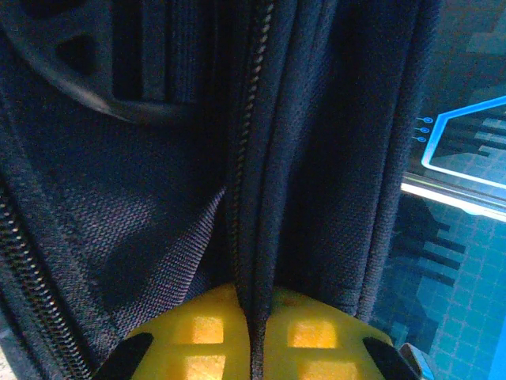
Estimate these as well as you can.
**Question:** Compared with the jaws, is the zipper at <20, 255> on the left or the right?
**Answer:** left

